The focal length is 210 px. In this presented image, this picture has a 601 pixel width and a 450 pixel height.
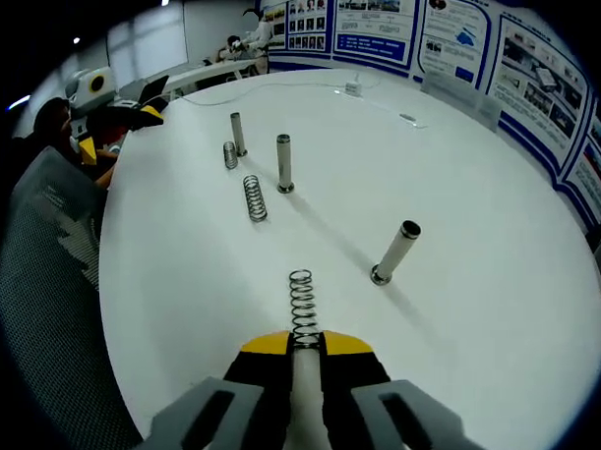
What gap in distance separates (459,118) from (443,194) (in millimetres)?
604

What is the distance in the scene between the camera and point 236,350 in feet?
0.36

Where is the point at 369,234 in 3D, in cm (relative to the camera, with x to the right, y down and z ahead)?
(5.8, 0.8, 17.0)

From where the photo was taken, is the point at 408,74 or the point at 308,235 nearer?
the point at 308,235

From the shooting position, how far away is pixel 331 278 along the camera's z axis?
0.14 meters

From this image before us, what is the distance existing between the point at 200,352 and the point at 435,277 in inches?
7.33

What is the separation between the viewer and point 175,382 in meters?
0.09

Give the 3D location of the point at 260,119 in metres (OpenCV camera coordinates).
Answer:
(-0.074, -0.192, 0.337)

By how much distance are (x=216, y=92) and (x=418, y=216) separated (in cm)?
68.4

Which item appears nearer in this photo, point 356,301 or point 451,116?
point 356,301

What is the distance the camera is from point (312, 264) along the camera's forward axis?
0.15 meters

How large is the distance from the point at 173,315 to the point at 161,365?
0.04 metres

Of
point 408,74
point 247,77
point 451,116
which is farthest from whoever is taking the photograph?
point 247,77

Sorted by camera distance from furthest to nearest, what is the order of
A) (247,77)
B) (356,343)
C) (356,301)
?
1. (247,77)
2. (356,301)
3. (356,343)

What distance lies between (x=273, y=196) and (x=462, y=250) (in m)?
0.20

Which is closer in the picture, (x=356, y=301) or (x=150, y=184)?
(x=356, y=301)

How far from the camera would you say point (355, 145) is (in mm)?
269

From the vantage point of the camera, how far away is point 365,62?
6.077ft

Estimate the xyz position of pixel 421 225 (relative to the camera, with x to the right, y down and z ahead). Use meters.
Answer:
(0.116, -0.001, 0.177)

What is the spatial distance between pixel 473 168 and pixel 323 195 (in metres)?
0.30

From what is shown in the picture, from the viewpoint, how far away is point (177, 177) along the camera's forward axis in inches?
9.05

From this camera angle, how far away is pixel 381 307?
0.423 feet

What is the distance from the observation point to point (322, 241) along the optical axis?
165 mm
